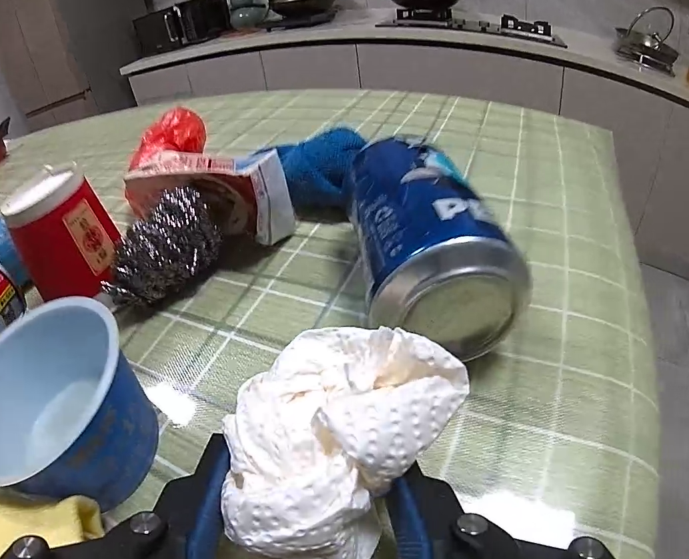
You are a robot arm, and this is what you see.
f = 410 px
### What's the distance from my viewpoint to the carton at (235, 194)?
A: 203mm B: 90mm C: 135mm
A

### depth check: the blue soda can at (435, 247) beyond the red bag at (171, 137)?
A: Yes B: No
B

### How far away from the viewer does the crumpled white paper towel at (335, 427) sit?
A: 43mm B: 130mm C: 62mm D: 90mm
D

### How far is the surface at (415, 374) to the crumpled white paper towel at (335, 427)?
A: 27mm B: 13mm C: 120mm D: 57mm
A

### distance the carton at (235, 194) and the red bag at (171, 137)
A: 545mm B: 119mm C: 254mm
B

### Is the surface at (587, 512) located more distant from the camera compared to the surface at (404, 42)?
A: No B: Yes
A

### how far is the blue soda can at (435, 247) from the surface at (113, 296) in real life
A: 323mm B: 161mm C: 80mm
B

